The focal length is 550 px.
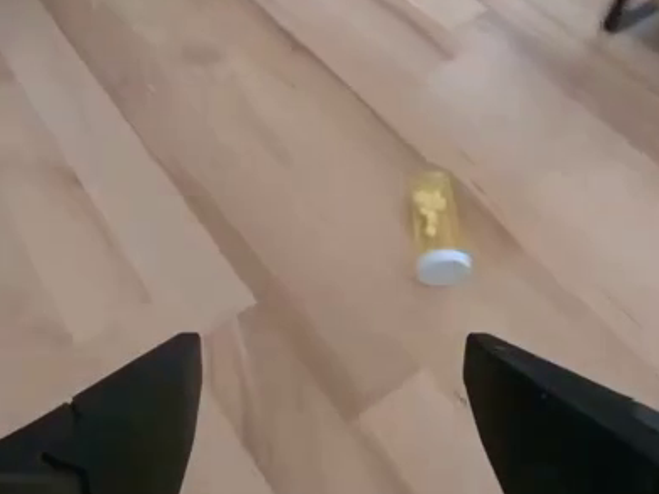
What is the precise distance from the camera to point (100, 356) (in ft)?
0.894

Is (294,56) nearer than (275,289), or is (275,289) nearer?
(275,289)

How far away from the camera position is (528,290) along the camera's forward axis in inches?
11.84

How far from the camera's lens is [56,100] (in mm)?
367

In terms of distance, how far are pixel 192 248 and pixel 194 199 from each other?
35mm

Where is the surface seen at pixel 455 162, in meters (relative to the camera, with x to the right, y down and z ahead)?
(0.077, -0.052, 0.346)

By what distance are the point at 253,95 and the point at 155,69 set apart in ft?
0.251

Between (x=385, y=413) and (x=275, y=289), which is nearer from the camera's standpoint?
(x=385, y=413)

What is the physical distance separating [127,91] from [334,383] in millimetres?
249

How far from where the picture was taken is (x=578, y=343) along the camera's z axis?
286 millimetres

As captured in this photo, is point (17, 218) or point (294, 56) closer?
point (17, 218)

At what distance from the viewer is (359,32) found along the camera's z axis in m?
0.409

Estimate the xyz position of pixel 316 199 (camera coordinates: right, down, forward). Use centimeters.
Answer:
(-0.9, -2.8, 32.8)

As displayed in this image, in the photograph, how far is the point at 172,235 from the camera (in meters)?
0.312

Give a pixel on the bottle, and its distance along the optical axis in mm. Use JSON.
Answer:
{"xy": [437, 230], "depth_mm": 319}

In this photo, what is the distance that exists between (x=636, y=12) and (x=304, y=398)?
374 mm

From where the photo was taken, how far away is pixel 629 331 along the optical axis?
0.953 feet

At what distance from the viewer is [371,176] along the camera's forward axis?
0.338 m
